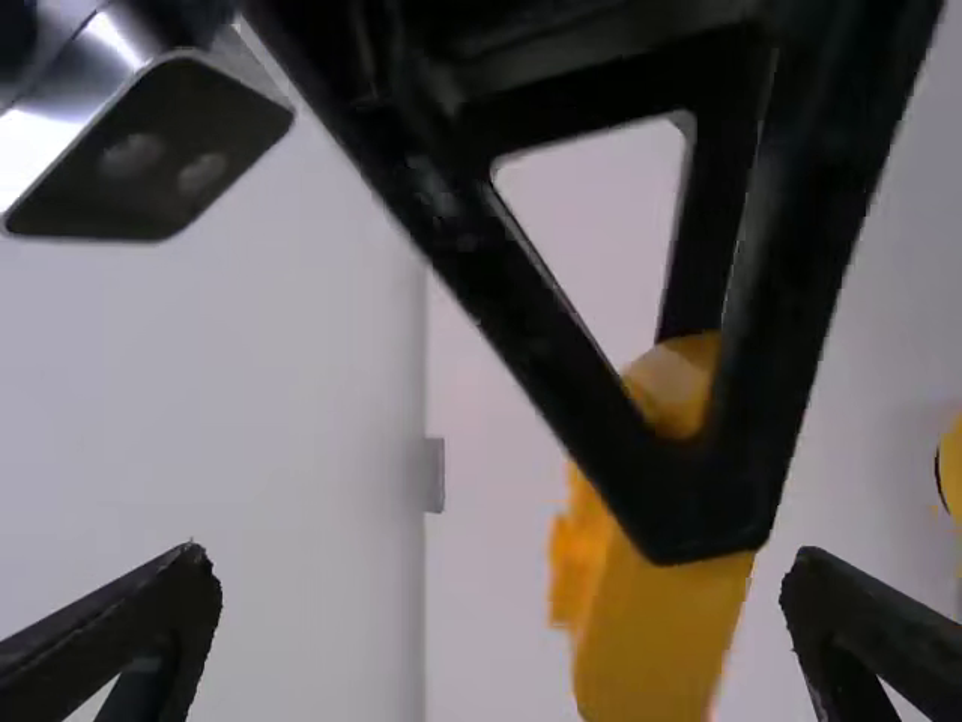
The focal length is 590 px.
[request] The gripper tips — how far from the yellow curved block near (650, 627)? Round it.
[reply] 0.03 m
